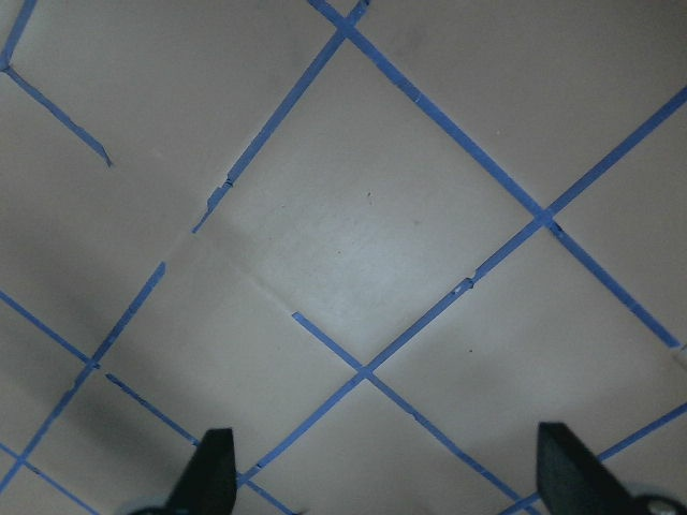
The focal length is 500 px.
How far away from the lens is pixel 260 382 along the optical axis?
57.5 cm

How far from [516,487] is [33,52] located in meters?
0.682

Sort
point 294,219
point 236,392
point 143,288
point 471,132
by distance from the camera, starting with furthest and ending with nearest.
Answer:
point 236,392
point 143,288
point 294,219
point 471,132

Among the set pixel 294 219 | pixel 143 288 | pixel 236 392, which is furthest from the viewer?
pixel 236 392

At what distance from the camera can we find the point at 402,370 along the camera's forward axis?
1.765ft

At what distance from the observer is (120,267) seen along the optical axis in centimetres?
54.7

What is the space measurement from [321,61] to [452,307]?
0.262 m

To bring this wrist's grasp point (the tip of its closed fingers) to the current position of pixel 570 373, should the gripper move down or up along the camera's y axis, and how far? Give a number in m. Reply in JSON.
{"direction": "down", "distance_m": 0.061}

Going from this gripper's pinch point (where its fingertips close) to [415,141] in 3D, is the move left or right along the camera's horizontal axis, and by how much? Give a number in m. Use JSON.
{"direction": "right", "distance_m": 0.050}

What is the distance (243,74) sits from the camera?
44.5cm

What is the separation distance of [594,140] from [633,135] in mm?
31

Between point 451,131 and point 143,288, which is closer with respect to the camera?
point 451,131

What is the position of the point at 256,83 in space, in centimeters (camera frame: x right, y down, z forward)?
(-8.0, -15.6, 44.6)

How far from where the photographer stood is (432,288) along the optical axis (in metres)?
0.494

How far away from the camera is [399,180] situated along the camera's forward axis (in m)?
0.458

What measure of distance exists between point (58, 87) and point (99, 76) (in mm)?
46

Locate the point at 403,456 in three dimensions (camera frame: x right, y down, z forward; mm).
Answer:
(67, 233, 584)

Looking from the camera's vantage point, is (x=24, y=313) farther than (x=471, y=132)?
Yes

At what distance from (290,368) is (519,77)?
37.3 cm

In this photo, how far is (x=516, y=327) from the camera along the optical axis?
496 millimetres

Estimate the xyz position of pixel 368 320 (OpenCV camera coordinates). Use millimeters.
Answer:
(24, 65, 520)

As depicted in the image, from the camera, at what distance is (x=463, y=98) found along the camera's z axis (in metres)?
0.422

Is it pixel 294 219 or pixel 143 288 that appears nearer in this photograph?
pixel 294 219

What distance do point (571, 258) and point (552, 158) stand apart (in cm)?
9.6

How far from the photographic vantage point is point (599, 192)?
434mm

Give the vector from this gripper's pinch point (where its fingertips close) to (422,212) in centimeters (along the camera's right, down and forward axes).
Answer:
(6.0, -9.9, 30.6)

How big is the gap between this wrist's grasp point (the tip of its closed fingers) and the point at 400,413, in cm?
42.0
